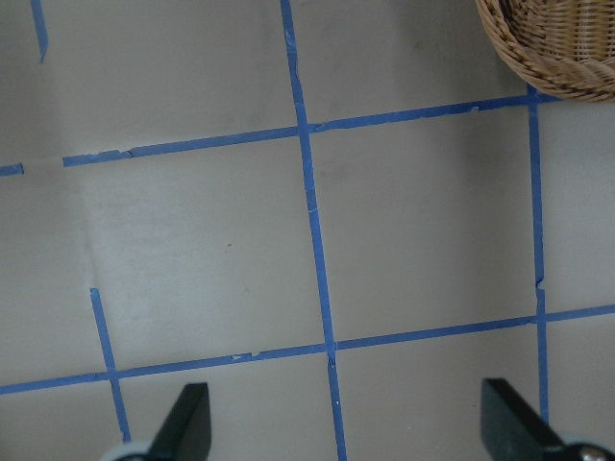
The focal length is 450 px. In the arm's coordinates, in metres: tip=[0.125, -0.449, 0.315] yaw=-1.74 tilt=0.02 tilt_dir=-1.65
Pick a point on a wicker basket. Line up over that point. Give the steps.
Wicker basket: at (555, 42)
Where the gripper would land: (317, 255)
Error right in the picture ≈ 0.236 m
Error up in the picture ≈ 0.207 m
Picture right, in the arm's axes = (cos(yaw), sin(yaw)) = (cos(-1.74), sin(-1.74)) = (-0.168, -0.986)
Picture up, in the arm's axes = (-sin(yaw), cos(yaw)) = (0.986, -0.168)
Move = error right × picture right + error up × picture up = 0.236 × (-0.168, -0.986) + 0.207 × (0.986, -0.168) = (0.164, -0.267) m
Goal = tip + move = (0.125, -0.449) + (0.164, -0.267) = (0.289, -0.716) m
Length of the move = √(0.164² + (-0.267)²) = 0.313 m
Lined up to begin with (within 0.02 m)? 0.313 ≥ 0.02, so no
